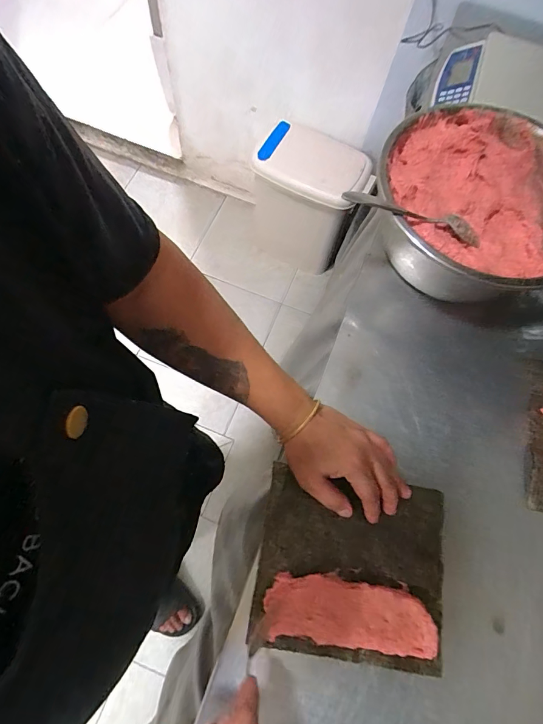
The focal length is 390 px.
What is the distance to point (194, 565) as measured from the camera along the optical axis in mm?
1115

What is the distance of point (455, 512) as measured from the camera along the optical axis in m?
0.471

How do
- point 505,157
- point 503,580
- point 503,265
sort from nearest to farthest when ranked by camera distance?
point 503,580
point 503,265
point 505,157

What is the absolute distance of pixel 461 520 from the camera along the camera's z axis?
0.467 metres

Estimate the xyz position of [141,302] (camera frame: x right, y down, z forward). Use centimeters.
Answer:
(-11.6, -5.3, 34.6)

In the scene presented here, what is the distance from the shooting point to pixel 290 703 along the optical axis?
0.387 m

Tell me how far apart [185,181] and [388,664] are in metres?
1.636

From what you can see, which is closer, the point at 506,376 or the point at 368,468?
the point at 368,468

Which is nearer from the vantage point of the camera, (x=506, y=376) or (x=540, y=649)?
(x=540, y=649)

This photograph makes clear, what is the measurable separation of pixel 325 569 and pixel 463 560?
0.166 m

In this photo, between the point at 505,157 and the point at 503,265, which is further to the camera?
the point at 505,157

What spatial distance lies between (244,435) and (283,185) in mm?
771

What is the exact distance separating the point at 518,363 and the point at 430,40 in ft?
2.653

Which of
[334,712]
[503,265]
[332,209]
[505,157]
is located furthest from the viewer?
[332,209]

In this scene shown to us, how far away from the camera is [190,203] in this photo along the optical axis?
1567mm

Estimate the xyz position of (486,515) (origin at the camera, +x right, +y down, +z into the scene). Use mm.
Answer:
(258, 184, 467)

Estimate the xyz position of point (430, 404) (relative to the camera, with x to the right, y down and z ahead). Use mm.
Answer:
(211, 56, 517)

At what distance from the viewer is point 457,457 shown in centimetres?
49.0

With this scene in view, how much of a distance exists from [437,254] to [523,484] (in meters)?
0.298

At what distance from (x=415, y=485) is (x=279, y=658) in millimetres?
239

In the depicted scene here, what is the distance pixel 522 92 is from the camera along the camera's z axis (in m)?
0.728

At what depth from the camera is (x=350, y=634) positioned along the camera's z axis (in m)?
0.399

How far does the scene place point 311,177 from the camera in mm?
1198
